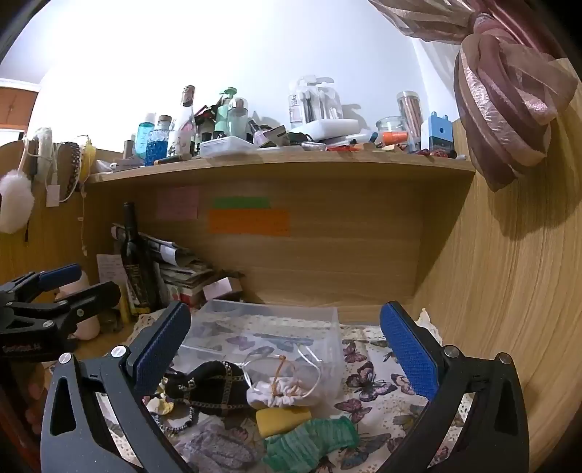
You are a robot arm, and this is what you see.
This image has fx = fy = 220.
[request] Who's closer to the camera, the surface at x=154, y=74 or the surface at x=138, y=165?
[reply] That's the surface at x=138, y=165.
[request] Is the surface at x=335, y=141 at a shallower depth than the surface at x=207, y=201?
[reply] Yes
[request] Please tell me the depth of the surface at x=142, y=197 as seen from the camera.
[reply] Approximately 56.7 cm.
